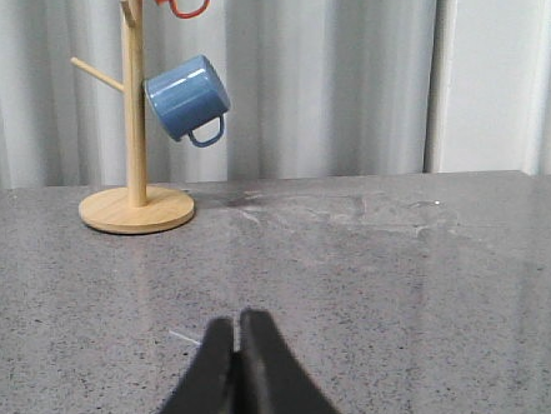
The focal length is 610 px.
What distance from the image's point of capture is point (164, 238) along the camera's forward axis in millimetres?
602

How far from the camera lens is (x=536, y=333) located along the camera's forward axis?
438 millimetres

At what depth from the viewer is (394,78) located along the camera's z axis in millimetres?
791

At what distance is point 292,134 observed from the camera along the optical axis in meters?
0.804

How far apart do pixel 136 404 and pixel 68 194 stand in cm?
45.8

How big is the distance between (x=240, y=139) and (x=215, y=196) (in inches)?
3.94

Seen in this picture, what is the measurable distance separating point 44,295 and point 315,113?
438mm

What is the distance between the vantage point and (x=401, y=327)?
44.5cm

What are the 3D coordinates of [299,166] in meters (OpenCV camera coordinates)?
(0.032, -0.054, 0.822)

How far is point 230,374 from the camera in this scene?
90 mm

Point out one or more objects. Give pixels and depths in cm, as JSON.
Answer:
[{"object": "wooden mug tree", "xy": [135, 84], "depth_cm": 59.6}]

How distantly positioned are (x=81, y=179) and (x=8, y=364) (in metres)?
0.438

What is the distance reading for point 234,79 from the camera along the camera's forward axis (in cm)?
76.6

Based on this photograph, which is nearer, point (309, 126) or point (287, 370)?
point (287, 370)

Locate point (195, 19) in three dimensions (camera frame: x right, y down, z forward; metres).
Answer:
(-0.097, -0.227, 0.734)

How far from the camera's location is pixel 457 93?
79.2 centimetres

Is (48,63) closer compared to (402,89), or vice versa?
(48,63)

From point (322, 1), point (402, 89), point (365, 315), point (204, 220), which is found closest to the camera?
point (365, 315)
